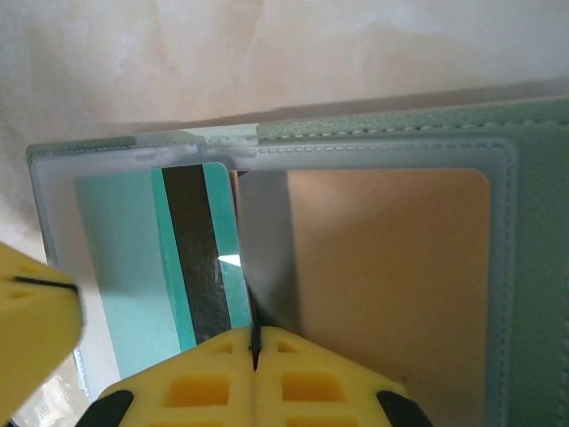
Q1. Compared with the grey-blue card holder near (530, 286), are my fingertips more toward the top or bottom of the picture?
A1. The fingertips are nearer the bottom of the picture than the grey-blue card holder near (530, 286).

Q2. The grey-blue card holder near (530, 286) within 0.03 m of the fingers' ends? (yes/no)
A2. no

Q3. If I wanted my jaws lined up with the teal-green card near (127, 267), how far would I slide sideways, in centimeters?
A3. That's 4.1 cm left.

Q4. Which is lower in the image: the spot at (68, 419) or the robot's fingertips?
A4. The spot at (68, 419) is lower in the image.

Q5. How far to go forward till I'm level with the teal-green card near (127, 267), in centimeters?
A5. Roughly 3.2 cm ahead of the tips.

